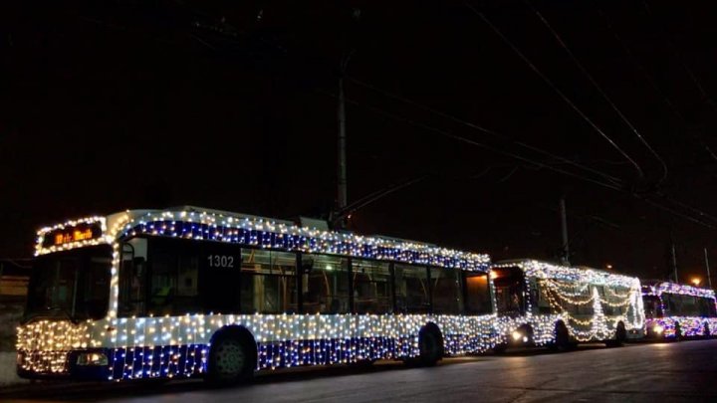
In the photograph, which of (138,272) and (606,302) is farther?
(606,302)

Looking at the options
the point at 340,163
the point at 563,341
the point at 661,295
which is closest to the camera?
the point at 340,163

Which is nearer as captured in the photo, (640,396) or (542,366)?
(640,396)

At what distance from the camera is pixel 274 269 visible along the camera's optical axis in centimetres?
1376

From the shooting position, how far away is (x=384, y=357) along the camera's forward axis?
1598 cm

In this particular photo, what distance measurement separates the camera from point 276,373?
16.3 metres

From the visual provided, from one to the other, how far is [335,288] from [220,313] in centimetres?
332

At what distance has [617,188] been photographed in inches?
968

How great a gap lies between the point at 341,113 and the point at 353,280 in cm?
545

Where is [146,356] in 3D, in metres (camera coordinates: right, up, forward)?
(-3.45, -2.54, 11.18)

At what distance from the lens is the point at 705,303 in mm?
43250

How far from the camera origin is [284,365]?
13.5 metres

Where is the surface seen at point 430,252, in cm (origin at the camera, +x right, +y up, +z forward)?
(192, -135, 1823)

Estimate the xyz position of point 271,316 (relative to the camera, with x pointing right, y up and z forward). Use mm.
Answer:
(-1701, -2254, 13367)

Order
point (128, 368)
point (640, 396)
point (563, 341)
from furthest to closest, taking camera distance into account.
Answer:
1. point (563, 341)
2. point (128, 368)
3. point (640, 396)

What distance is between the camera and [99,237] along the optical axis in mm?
11281

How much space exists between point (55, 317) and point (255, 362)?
368 centimetres

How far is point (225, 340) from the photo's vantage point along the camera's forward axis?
12.5m

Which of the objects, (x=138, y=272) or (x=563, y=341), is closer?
(x=138, y=272)

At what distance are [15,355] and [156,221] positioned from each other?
18.3ft

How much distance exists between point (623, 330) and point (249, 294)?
2261cm

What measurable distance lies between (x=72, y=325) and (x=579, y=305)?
21.2 m

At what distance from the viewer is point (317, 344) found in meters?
14.3
